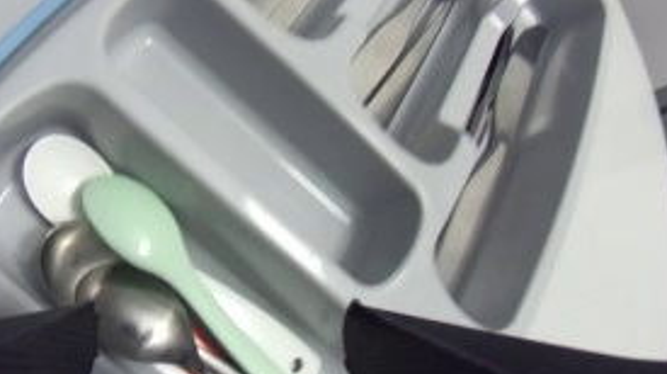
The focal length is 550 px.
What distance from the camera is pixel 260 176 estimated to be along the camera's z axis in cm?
20.0

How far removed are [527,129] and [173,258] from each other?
0.715ft

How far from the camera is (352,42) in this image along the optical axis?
0.637ft

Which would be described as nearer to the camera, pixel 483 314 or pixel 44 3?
pixel 44 3

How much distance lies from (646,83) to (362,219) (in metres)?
0.42

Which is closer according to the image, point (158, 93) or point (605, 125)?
point (158, 93)

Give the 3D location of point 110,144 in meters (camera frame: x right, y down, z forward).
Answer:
(-0.069, -0.013, 0.162)

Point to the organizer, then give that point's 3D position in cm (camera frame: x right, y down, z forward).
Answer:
(270, 105), at (-2.2, -2.9, 19.4)

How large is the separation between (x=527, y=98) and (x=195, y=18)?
0.721ft

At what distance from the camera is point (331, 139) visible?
19.5 cm

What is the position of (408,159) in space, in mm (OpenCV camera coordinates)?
(27, -10, 196)

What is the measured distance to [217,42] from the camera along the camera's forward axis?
18.2cm

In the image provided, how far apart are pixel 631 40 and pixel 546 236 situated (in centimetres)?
36.6

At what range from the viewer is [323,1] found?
24.7 cm

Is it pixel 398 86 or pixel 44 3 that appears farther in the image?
pixel 398 86

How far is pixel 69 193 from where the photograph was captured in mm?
160

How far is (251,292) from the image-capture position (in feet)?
0.62

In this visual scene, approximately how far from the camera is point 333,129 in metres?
0.19
